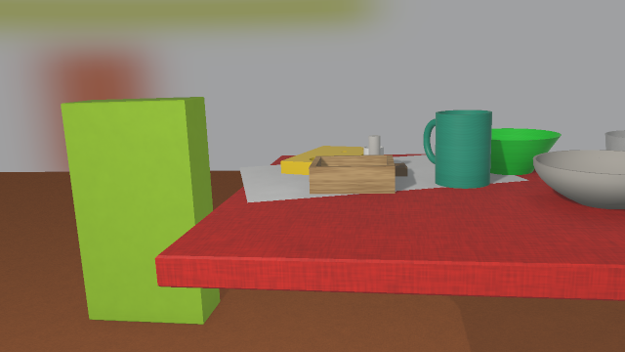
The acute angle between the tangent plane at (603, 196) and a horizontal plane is 42 degrees.
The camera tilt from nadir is 78 degrees.
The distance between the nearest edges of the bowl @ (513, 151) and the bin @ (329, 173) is 11 cm.
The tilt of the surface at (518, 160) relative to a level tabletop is 57 degrees.
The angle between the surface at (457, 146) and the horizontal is 90 degrees.
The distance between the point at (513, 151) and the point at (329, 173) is 25 cm.
